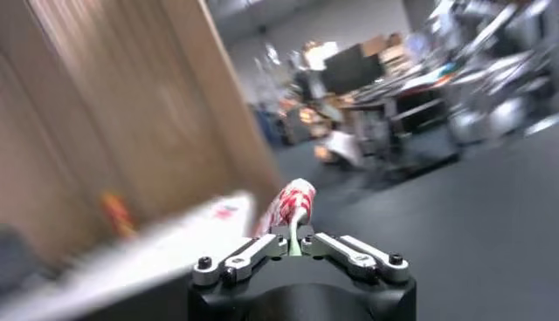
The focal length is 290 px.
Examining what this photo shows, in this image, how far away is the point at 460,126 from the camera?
104.98 inches

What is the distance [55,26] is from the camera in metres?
1.257

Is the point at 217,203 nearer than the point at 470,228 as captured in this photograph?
No

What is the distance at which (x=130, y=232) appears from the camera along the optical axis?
1253mm

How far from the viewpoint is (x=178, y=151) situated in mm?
1439

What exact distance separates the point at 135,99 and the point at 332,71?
4.936 ft

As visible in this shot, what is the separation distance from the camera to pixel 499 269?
13.57 inches

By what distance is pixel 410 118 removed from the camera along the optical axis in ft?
12.682

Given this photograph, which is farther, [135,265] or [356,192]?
[356,192]

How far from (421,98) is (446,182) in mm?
3652

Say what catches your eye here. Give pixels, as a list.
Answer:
- clothes (291, 228)

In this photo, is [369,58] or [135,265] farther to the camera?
[369,58]

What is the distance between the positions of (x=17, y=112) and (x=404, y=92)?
2.323 m

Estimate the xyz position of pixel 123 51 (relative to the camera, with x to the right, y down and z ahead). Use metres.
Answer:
(-0.730, -0.512, 1.331)

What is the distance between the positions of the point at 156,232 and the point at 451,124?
2.353 m

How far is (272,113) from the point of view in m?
7.540

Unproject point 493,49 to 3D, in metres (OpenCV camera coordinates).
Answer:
(1.725, -0.908, 2.299)

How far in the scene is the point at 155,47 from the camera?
1362 mm
